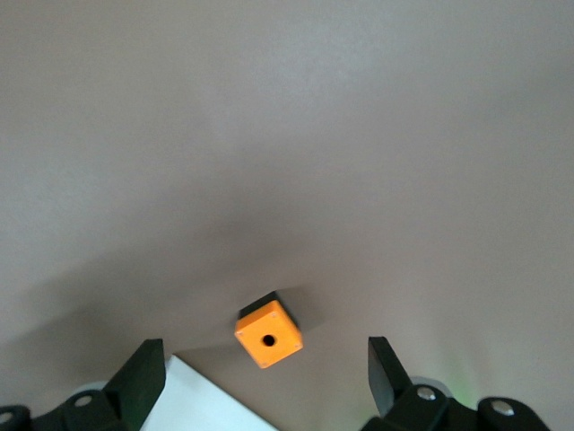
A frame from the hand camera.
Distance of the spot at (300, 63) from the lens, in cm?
46.9
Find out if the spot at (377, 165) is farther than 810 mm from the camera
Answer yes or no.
no
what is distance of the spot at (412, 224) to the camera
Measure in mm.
540
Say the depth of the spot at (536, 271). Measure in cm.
57.2
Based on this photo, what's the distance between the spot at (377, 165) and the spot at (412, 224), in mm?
110
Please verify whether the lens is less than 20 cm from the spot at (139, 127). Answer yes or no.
no
